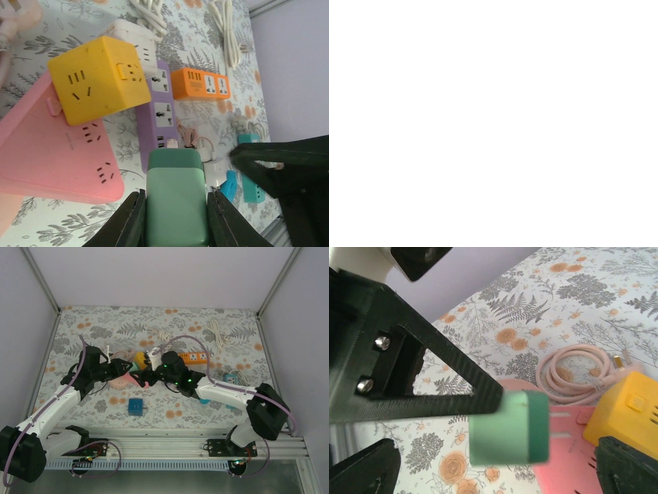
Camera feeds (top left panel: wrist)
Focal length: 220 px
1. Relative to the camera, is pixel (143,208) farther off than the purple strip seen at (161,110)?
nope
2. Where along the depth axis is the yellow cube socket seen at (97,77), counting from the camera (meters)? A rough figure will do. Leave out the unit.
0.18
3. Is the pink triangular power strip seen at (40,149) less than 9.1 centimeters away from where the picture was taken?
nope
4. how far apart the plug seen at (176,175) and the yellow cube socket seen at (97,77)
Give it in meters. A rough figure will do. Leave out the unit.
0.11
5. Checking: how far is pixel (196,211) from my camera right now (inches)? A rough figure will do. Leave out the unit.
3
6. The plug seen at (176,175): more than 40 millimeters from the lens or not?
yep
